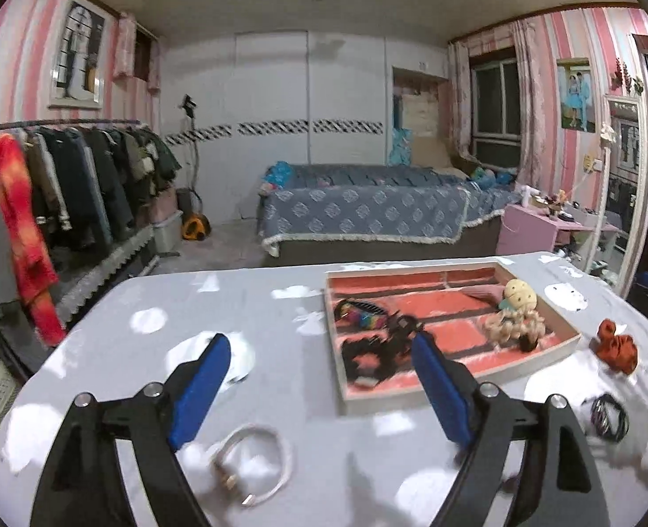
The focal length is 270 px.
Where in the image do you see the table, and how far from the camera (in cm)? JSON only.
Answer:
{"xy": [275, 324], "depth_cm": 35.6}

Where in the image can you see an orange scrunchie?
(617, 346)

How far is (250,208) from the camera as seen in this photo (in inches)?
132.89

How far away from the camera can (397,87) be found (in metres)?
3.121

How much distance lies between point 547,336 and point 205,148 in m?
3.596

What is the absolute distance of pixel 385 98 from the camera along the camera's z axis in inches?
118.79

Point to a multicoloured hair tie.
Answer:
[363,317]

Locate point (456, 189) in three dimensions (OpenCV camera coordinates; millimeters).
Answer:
(871, -484, 1596)

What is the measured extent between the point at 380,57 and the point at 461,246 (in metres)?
2.770

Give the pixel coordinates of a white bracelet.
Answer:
(253,465)

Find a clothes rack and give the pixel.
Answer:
[54, 191]

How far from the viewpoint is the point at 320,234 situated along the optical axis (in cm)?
152.9

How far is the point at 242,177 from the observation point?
3.205 metres

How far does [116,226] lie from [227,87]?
2.350m

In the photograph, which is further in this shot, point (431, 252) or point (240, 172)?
point (240, 172)

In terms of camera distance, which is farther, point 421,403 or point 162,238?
point 162,238

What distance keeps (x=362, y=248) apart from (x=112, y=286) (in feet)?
5.664

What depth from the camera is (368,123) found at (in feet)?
10.322

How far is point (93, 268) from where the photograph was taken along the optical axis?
125.8 centimetres

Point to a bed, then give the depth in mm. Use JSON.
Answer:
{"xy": [363, 209], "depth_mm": 1519}

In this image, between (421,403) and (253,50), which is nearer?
(421,403)

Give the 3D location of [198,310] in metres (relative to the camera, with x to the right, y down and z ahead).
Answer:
(-0.188, 0.070, 0.374)

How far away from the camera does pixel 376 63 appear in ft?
9.131
